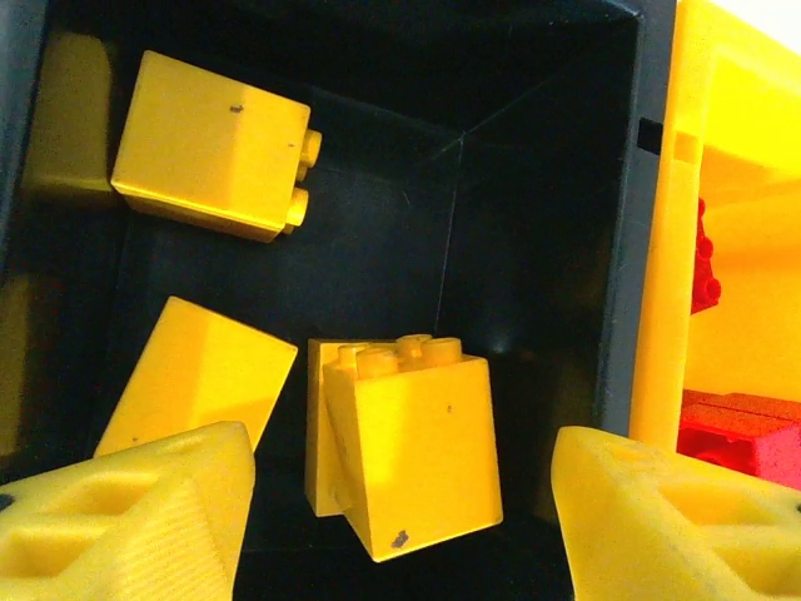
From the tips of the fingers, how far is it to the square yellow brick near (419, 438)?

11 millimeters

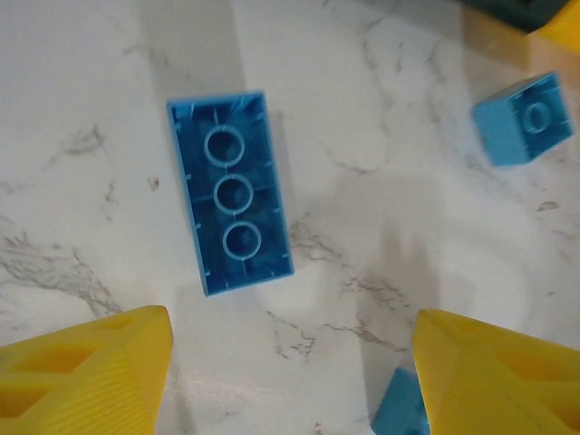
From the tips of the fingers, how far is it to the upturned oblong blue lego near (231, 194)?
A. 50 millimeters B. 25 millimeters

A. 50 millimeters

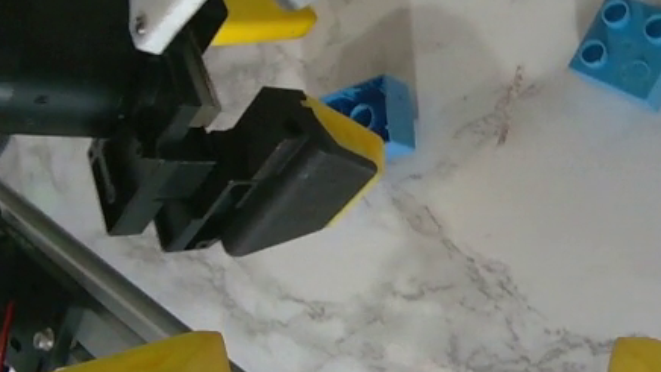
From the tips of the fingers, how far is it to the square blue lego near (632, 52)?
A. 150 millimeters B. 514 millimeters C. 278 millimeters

A. 150 millimeters

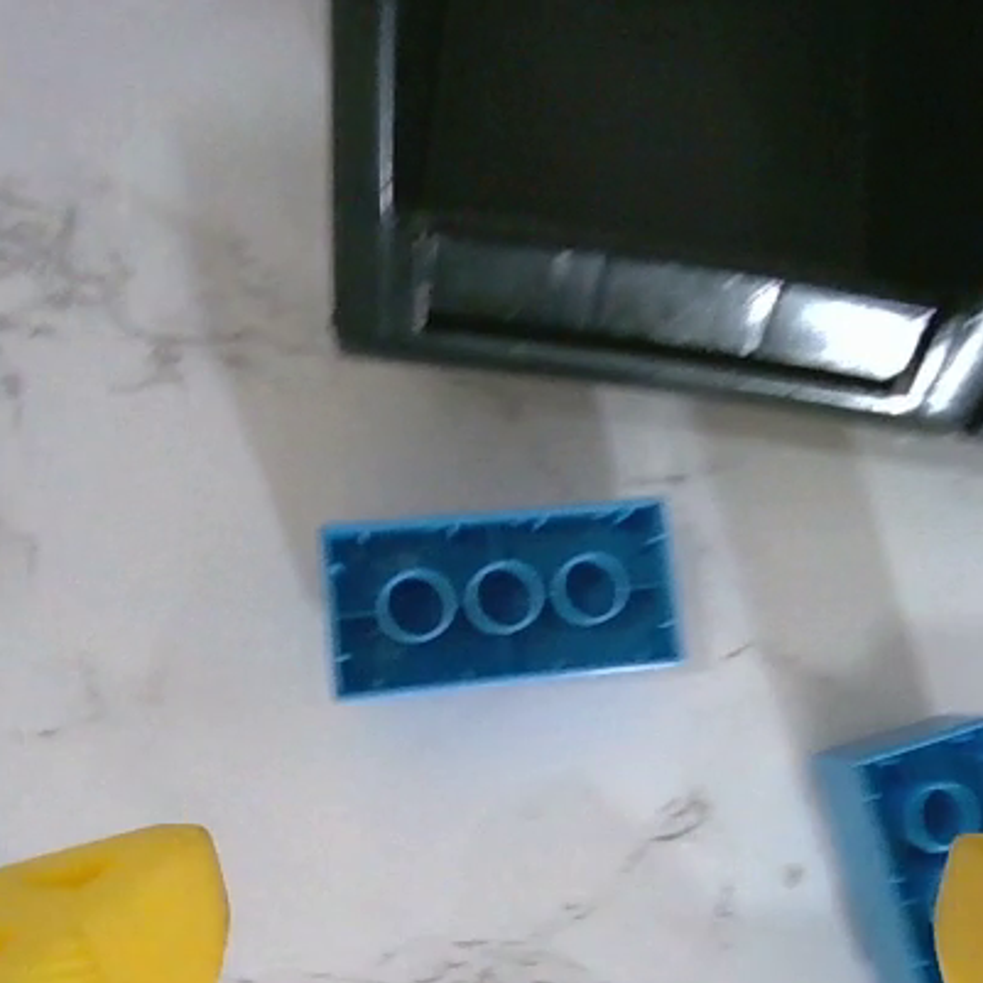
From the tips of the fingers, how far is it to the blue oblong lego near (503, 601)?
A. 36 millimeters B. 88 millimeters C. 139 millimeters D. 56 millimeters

B. 88 millimeters

